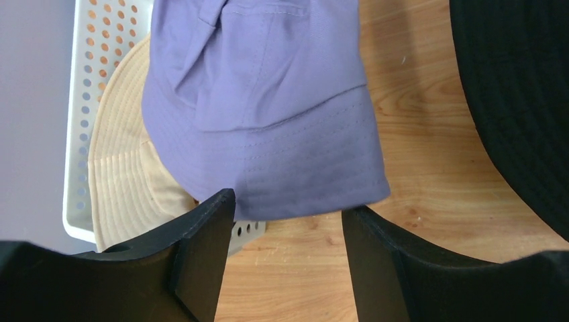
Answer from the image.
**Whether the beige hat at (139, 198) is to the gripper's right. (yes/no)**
No

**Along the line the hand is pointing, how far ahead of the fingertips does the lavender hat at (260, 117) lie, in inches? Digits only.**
1

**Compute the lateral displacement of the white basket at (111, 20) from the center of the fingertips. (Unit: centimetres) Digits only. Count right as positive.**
-21

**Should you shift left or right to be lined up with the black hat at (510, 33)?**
right

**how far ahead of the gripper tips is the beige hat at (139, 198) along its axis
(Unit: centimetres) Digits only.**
7

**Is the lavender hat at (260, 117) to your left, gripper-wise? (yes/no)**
Yes

